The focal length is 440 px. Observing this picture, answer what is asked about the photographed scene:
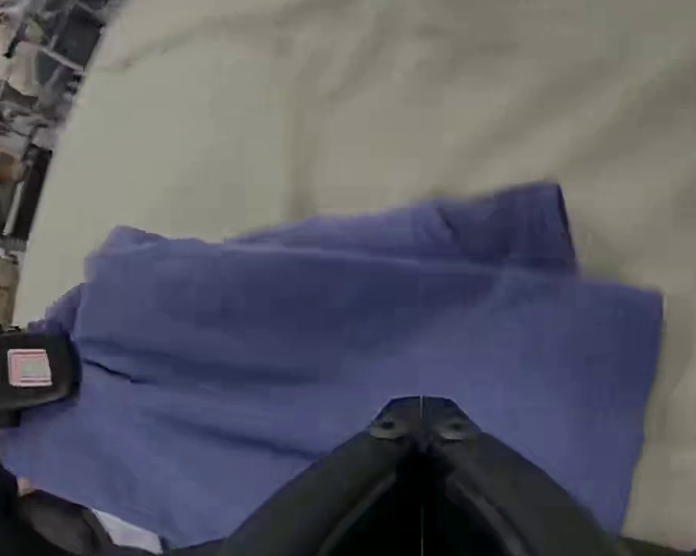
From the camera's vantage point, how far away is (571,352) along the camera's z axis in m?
0.124

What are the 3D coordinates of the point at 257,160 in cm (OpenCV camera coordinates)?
(-6.9, -8.5, 31.8)

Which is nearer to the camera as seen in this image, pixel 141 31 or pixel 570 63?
pixel 570 63

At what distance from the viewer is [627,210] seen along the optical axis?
15.7cm

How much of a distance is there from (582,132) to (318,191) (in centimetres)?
15.9

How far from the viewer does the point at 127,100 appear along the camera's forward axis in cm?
57.0

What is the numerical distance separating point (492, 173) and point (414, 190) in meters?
0.044

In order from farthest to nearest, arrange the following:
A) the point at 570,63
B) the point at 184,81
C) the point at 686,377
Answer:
the point at 184,81 → the point at 570,63 → the point at 686,377

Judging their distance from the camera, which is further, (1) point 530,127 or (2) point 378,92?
(2) point 378,92

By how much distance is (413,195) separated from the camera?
0.228 meters

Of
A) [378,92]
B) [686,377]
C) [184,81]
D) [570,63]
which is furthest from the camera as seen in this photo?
[184,81]

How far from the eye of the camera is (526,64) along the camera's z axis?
19.8cm

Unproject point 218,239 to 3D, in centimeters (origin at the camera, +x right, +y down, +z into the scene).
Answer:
(-9.9, -2.7, 32.9)

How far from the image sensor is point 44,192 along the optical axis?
82.4 centimetres

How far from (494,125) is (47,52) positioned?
254.1 cm

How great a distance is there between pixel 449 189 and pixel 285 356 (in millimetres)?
118

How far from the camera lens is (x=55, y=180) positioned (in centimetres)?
77.0

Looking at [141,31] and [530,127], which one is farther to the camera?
[141,31]

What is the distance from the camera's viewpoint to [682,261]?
140 mm

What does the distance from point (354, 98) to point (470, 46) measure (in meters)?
0.083

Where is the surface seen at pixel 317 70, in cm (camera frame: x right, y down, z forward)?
(-2.6, -15.1, 30.0)

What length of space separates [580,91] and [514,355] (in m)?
0.136

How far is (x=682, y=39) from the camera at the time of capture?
0.146 metres
